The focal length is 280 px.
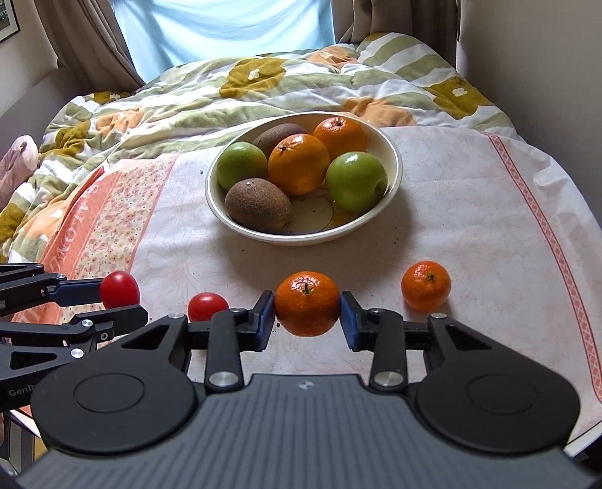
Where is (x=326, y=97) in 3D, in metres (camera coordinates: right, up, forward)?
(0.063, 0.375, 0.729)

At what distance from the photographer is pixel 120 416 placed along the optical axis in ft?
0.121

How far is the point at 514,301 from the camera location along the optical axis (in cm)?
18.5

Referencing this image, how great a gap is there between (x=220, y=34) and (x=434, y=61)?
3.503ft

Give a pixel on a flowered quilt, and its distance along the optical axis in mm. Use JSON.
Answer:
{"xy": [263, 87], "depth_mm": 802}

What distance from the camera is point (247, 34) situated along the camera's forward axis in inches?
46.21

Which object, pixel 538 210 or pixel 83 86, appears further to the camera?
pixel 83 86

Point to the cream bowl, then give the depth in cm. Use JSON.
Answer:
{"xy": [389, 149], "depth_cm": 26.9}

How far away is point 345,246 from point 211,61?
1.110 m

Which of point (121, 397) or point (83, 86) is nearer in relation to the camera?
point (121, 397)

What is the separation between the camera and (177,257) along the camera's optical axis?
10.19 inches

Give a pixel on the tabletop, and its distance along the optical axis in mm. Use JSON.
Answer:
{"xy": [470, 226], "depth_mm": 237}

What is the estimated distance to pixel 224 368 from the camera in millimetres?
62

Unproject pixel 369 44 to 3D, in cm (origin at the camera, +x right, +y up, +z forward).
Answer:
(26.7, 76.3, 94.5)

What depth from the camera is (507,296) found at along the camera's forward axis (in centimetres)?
18.9

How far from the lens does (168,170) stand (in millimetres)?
354

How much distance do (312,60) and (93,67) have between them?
1220 millimetres

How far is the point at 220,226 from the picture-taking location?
276mm

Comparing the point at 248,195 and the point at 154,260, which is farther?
the point at 154,260

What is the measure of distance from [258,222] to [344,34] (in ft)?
4.049
